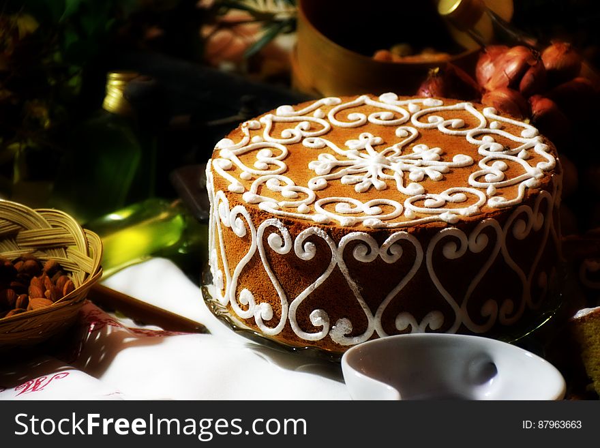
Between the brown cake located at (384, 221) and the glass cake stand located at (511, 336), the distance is 13 cm.
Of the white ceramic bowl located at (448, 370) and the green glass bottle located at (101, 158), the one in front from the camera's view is the white ceramic bowl.
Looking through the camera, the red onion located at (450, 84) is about 98 cm away.
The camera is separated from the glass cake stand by 82 cm.
